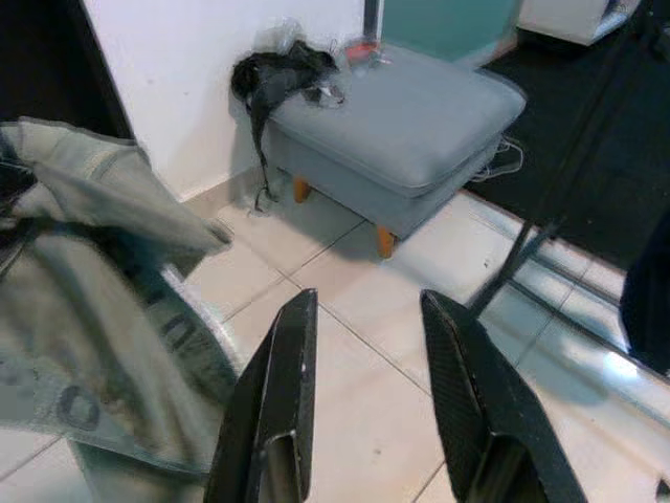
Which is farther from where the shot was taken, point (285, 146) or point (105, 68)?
point (285, 146)

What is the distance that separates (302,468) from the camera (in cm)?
7.3

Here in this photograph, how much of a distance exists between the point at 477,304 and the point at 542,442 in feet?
2.774

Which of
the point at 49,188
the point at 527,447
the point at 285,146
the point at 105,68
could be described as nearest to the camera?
the point at 527,447

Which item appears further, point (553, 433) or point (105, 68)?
point (105, 68)

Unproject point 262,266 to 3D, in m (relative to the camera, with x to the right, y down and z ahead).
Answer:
(-0.176, 0.051, 1.056)

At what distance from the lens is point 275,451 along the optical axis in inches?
2.67

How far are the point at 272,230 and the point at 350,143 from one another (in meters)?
0.380

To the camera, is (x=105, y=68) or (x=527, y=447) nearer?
(x=527, y=447)

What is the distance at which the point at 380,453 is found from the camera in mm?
773

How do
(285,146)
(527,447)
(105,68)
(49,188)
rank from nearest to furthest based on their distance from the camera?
(527,447), (49,188), (105,68), (285,146)

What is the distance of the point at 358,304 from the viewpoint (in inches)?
38.78

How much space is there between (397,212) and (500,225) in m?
0.425

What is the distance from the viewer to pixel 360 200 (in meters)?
0.953

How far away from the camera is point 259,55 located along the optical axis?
980mm

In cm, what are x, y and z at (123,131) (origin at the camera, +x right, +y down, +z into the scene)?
(-44.9, -24.4, 90.7)

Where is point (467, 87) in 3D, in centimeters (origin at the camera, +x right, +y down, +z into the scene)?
(31.3, -37.0, 99.2)

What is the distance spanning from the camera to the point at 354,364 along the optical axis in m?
0.885

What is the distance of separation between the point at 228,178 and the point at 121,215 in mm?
1057

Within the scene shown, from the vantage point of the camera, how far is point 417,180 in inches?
32.16

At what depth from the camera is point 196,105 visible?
39.11 inches

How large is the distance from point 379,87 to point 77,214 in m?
0.937

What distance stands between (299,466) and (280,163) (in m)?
1.048
